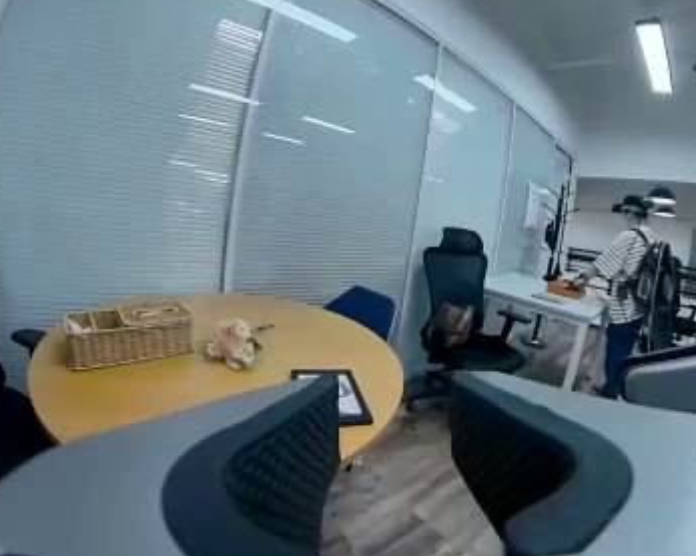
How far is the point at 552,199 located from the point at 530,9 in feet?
6.70

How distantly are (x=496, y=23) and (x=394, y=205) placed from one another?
76.52 inches

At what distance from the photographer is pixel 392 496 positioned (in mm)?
1157

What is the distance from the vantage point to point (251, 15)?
0.97 metres

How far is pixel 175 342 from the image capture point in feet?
2.34

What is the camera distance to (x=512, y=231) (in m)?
2.55

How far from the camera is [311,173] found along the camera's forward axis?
1.35m

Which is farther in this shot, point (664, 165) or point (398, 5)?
point (664, 165)

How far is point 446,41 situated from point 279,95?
127.2 centimetres

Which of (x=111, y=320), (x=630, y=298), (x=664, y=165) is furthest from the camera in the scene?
(x=664, y=165)

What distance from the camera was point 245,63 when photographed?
3.391 ft

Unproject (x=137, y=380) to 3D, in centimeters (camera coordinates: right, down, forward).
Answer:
(-44.9, 22.8, 59.1)

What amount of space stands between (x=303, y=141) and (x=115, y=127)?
2.502 ft

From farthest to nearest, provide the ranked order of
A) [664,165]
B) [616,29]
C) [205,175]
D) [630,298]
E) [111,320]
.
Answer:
[664,165] → [616,29] → [630,298] → [205,175] → [111,320]

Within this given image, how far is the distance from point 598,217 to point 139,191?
516.2 cm

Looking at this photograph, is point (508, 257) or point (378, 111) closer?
point (378, 111)

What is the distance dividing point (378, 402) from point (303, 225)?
944 millimetres

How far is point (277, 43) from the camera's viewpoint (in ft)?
3.50

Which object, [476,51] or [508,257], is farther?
[508,257]

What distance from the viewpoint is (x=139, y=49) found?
811 mm

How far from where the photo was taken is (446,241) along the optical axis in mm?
1824

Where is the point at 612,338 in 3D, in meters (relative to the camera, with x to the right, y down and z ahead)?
(1.703, 0.464, 1.561)

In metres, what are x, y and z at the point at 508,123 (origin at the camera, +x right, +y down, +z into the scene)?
(1.375, -1.315, 2.156)
